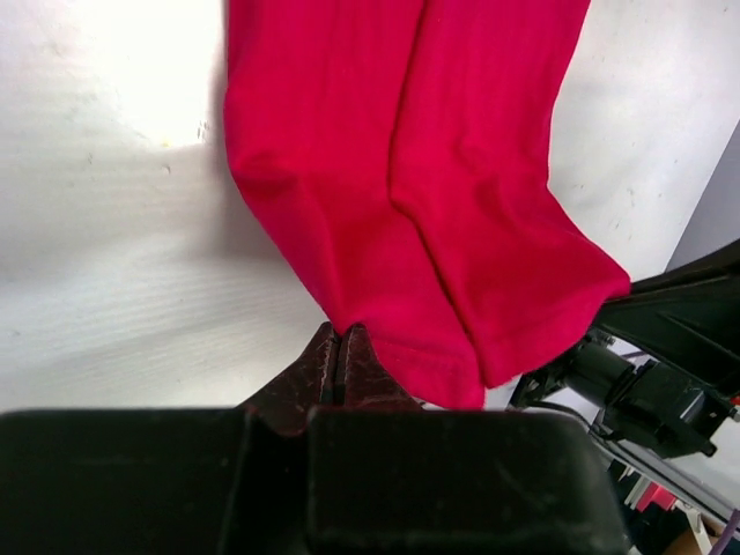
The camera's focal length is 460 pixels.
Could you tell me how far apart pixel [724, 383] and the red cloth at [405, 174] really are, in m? about 0.210 m
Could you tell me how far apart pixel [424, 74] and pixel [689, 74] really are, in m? about 0.332 m
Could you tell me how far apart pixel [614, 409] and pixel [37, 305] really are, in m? about 0.504 m
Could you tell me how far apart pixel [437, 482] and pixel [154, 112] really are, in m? about 0.164 m
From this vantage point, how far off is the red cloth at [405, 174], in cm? about 23.3 cm
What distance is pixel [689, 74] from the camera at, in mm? about 398 mm
